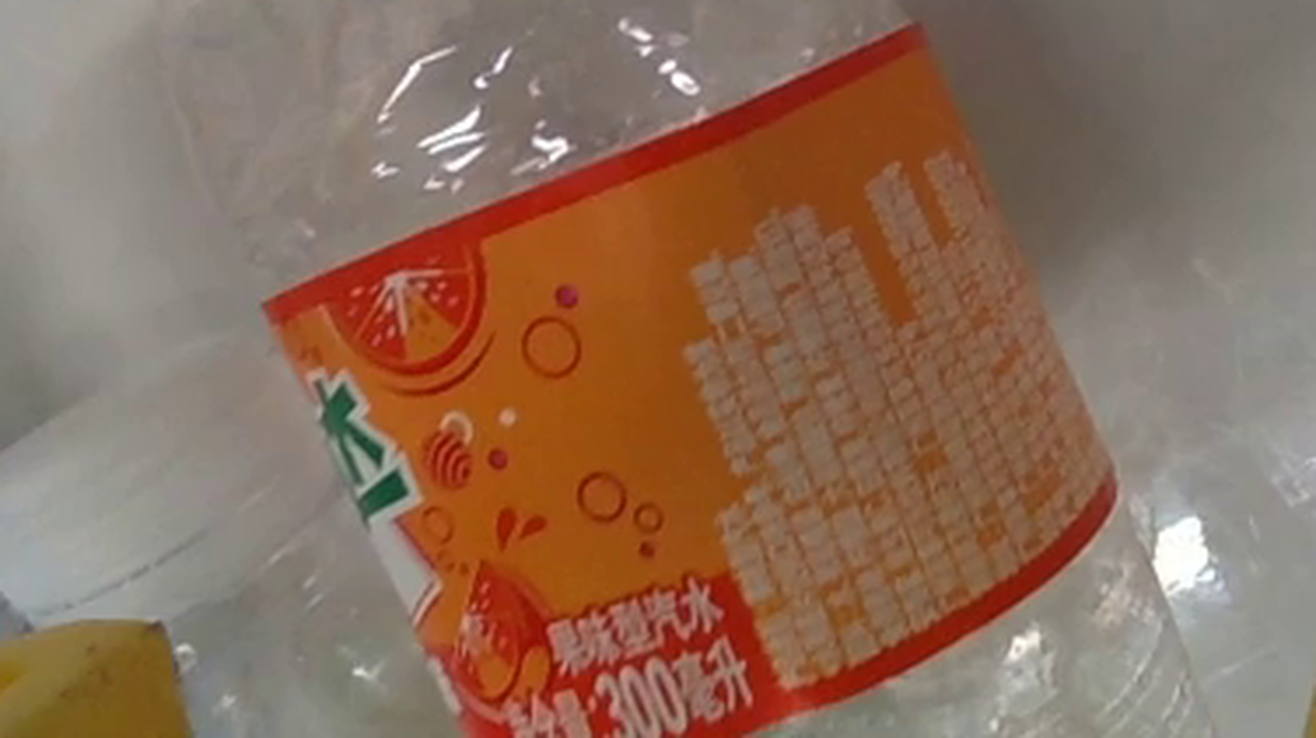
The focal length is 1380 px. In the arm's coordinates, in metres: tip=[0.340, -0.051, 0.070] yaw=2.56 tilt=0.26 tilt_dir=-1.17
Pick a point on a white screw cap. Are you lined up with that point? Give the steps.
White screw cap: pixel (138, 498)
Where the gripper would land: (748, 679)
Offset right in the image ≈ -0.062 m
Offset up in the image ≈ -0.005 m (measured in the arm's xy plane; from this camera angle, the point appears above the landing spot)
Image right, in the arm's axes = (cos(yaw), sin(yaw)) = (cos(2.56), sin(2.56)) = (-0.836, 0.549)
Image up, in the arm's axes = (-sin(yaw), cos(yaw)) = (-0.549, -0.836)
Move = offset right × image right + offset up × image up = -0.062 × (-0.836, 0.549) + (-0.005) × (-0.549, -0.836) = (0.055, -0.030) m
Goal = tip + move = (0.340, -0.051) + (0.055, -0.030) = (0.395, -0.081) m
Distance to move = √(0.055² + (-0.030)²) = 0.063 m
Lined up (within 0.02 m)? 0.063 ≥ 0.02, so no
